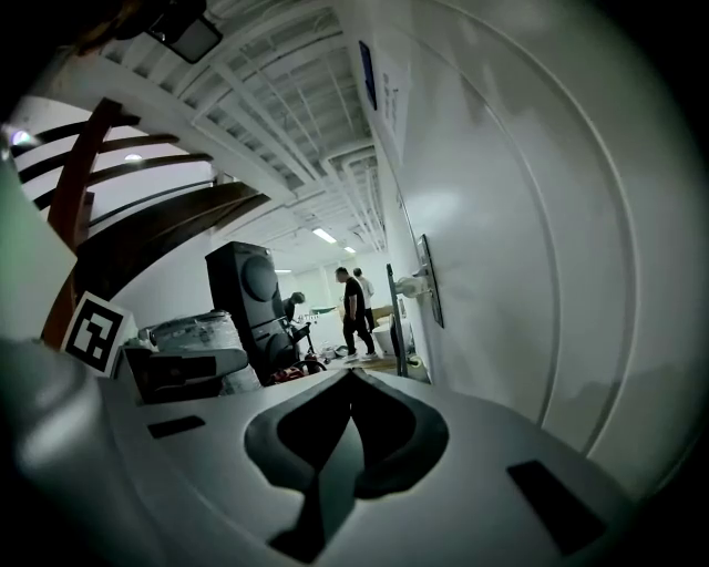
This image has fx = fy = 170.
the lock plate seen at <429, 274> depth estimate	0.54 m
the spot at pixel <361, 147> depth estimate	1.24 m
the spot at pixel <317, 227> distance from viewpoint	3.17 m
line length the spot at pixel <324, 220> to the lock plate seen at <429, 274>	3.29 m
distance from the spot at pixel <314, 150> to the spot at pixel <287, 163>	0.36 m
